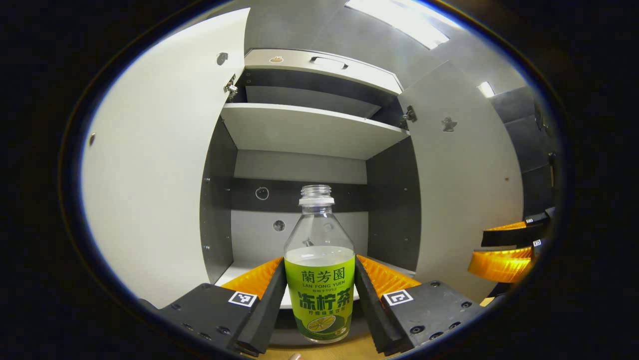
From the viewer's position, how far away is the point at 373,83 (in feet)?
1.245

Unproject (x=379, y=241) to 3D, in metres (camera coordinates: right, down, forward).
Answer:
(0.215, 0.239, 0.506)

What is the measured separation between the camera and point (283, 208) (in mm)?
510

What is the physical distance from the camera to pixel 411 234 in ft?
1.195

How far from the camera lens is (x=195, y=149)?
0.613 feet

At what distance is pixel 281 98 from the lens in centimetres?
46.1

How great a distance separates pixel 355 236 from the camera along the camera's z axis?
563 mm

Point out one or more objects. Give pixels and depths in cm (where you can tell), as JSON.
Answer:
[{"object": "clear bottle", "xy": [320, 280]}, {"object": "open cabinet", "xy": [309, 135], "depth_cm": 43.0}]

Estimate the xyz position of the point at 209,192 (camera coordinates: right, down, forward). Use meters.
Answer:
(-0.232, 0.025, 0.282)

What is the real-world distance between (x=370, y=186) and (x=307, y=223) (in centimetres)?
51.5

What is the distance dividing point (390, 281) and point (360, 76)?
53.7 cm

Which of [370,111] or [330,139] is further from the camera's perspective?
[370,111]

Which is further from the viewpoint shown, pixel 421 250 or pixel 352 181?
pixel 352 181

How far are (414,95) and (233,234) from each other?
0.745 meters

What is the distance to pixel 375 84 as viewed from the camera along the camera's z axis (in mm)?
381

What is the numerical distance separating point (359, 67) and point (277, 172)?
0.507m

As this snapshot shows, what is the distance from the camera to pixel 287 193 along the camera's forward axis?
0.523 meters

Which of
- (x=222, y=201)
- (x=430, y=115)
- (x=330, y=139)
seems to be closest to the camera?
(x=430, y=115)
